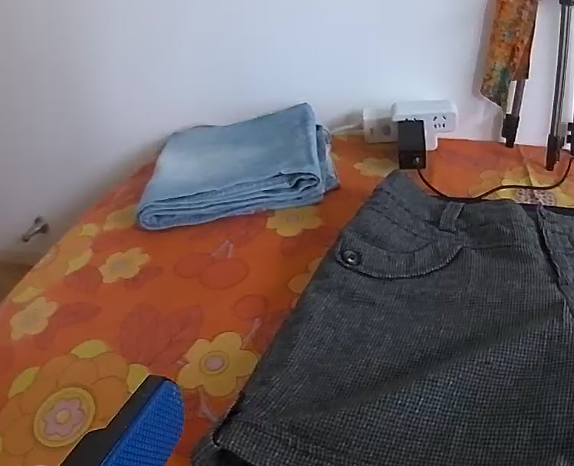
**Question:** What depth would a depth sensor at the camera report for the spot at pixel (116, 205)? (Unit: millimeters) Number only.
**Answer:** 659

**Question:** Could you estimate how far the spot at pixel (286, 383) is from the camera? (Unit: millimeters) Number only.
**Answer:** 320

**Question:** Give an estimate of the distance between the spot at pixel (286, 383) and the spot at pixel (573, 409). (Unit: millimeters) Number only.
**Answer:** 193

